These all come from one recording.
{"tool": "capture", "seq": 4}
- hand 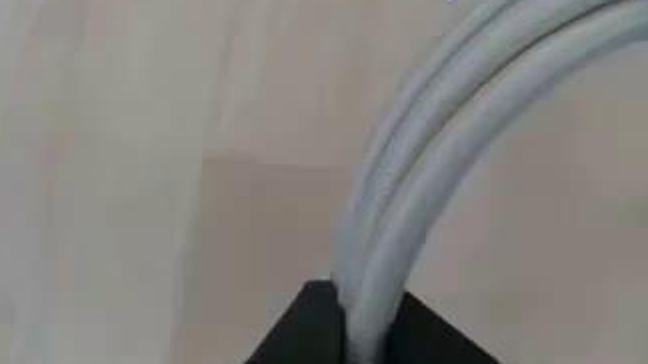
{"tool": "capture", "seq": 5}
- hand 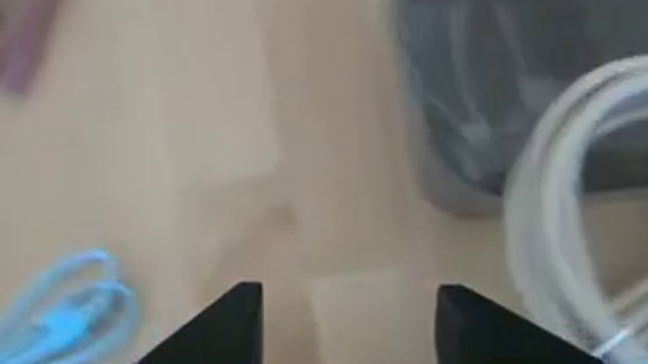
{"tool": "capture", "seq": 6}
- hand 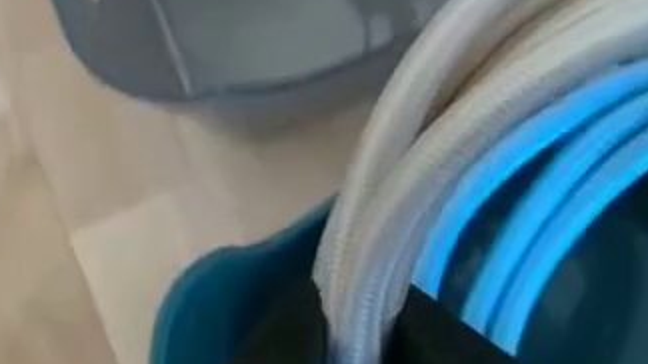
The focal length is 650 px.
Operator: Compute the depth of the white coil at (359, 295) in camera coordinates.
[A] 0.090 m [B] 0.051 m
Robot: [A]
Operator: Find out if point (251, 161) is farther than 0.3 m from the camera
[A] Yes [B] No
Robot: [B]
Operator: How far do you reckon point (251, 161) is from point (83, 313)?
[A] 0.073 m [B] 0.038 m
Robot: [A]
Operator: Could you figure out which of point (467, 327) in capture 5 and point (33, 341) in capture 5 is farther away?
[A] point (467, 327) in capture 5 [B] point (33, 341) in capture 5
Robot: [B]
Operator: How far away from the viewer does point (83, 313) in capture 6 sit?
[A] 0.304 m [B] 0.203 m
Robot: [B]
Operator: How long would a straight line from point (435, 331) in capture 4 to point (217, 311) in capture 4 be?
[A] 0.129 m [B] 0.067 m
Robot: [A]
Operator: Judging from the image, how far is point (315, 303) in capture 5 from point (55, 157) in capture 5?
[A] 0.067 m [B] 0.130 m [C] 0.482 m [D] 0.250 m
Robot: [B]
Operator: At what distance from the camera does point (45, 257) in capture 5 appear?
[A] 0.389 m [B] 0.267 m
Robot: [B]
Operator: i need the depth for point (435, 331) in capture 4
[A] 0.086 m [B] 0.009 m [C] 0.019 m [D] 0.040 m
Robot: [A]
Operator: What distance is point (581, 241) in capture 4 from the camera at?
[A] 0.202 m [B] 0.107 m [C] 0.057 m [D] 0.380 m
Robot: [A]
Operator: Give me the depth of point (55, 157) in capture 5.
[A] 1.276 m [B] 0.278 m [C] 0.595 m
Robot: [B]
